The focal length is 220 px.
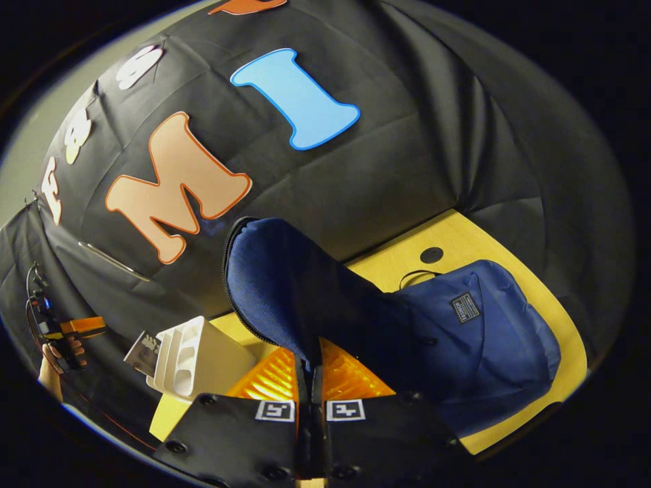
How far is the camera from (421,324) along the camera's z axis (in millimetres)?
275

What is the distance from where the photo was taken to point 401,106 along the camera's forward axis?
359 mm

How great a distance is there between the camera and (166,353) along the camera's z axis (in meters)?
0.409

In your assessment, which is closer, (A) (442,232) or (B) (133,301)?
(A) (442,232)

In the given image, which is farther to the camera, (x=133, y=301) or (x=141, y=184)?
(x=133, y=301)

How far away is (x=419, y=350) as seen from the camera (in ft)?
0.800

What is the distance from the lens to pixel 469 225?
1.447 ft

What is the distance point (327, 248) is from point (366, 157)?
0.863 ft

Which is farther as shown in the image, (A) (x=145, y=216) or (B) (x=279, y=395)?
(A) (x=145, y=216)

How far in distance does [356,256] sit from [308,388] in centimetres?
50.9

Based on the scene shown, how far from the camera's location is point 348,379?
0.083 metres

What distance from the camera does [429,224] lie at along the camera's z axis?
0.531m

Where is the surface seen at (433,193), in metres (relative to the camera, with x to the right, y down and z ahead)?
(0.267, -0.141, 0.476)

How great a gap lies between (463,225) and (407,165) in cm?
21.3

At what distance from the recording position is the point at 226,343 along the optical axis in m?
0.395

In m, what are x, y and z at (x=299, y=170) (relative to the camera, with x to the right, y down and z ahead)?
(-0.051, -0.172, 0.420)

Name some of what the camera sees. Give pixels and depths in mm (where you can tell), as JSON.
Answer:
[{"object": "blue schoolbag", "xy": [489, 333]}, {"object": "bookshelf", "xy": [190, 355]}, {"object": "yellow table", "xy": [467, 234], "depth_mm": 424}]

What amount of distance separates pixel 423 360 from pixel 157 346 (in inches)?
25.98
